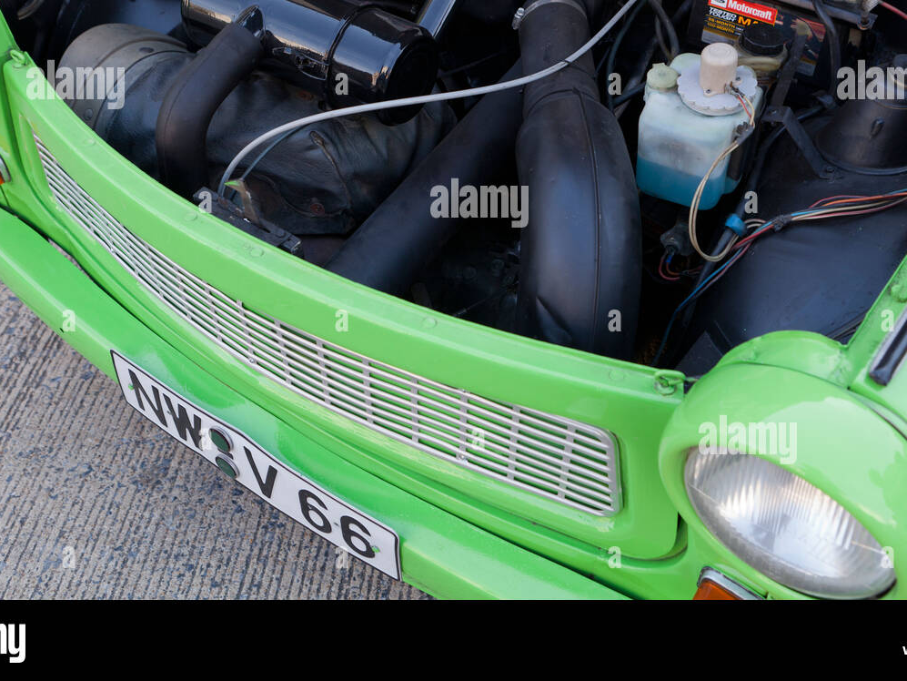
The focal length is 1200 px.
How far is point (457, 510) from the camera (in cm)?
120.3
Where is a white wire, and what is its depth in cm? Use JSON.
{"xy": [428, 98], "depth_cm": 131.4}
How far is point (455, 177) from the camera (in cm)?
135.3
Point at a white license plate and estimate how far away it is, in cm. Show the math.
Location: (259, 471)
Endpoints: (111, 352), (399, 565)
Size in pixels = √((399 - 111)² + (565 - 352)²) = 358 px
True size ≈ 37.8 cm
Distance = focal length × true size / size in pixels = 1200 × 37.8 / 358 = 126.7 cm
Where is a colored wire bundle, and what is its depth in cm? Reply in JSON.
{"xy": [797, 218], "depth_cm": 126.7}
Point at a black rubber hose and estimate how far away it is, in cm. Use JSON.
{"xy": [573, 196], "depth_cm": 120.3}
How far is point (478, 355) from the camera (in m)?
1.066
